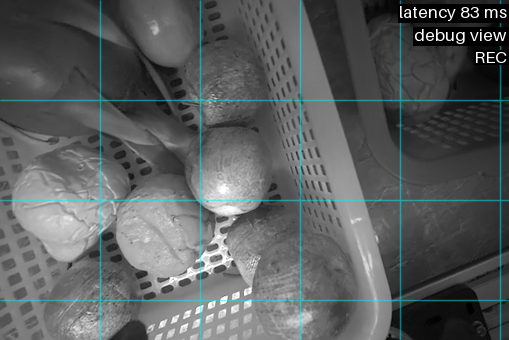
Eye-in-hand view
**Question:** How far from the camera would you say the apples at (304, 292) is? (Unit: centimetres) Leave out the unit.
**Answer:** 15.9

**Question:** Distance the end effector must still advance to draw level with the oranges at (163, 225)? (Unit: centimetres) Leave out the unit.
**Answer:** 11.3

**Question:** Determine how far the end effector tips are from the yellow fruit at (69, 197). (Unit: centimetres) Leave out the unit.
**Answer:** 18.6

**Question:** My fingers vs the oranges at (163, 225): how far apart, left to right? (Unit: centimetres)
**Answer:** 8.6 to the left

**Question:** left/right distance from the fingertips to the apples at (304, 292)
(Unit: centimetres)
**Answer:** 0.7 to the right

